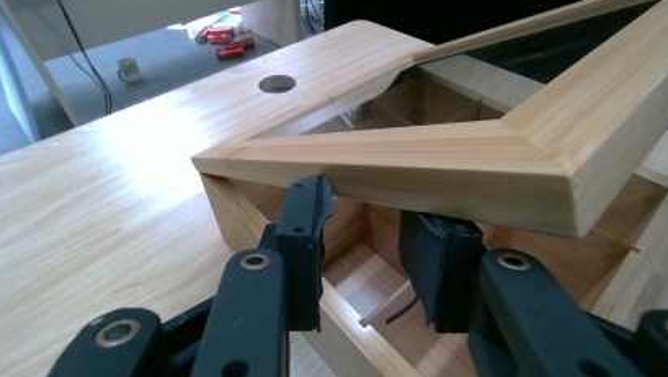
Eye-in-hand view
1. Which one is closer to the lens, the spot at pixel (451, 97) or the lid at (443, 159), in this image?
The lid at (443, 159) is closer to the camera.
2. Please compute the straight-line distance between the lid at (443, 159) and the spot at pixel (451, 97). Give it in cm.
Close to 25.1 centimetres.
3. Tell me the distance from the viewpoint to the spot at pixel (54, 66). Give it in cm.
I'd say 191.1 centimetres.
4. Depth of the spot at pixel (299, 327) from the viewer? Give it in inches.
I'd estimate 3.1 inches.
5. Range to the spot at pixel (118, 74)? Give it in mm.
Estimated at 1790 millimetres.
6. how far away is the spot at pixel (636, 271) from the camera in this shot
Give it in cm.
That's 18.3 centimetres.
